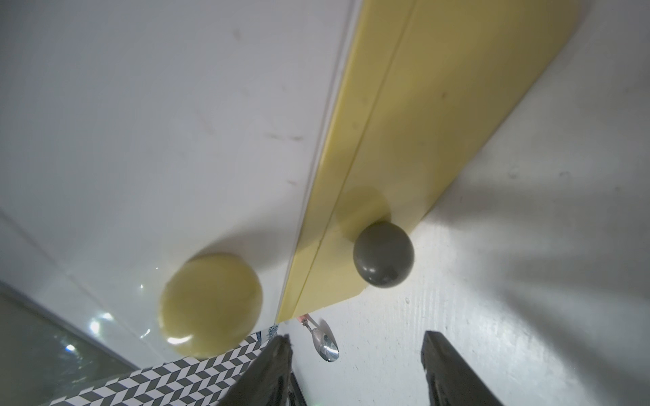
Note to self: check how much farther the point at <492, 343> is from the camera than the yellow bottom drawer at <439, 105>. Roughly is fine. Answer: approx. 3 cm
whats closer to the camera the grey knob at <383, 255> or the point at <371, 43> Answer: the point at <371, 43>
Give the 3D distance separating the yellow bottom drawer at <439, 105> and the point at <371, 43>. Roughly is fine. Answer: approx. 3 cm
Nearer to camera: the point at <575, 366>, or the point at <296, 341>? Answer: the point at <575, 366>
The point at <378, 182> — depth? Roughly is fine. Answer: approx. 9 cm
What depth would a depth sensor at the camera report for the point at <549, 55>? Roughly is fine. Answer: approx. 7 cm
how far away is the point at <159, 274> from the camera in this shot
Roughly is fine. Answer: approx. 7 cm
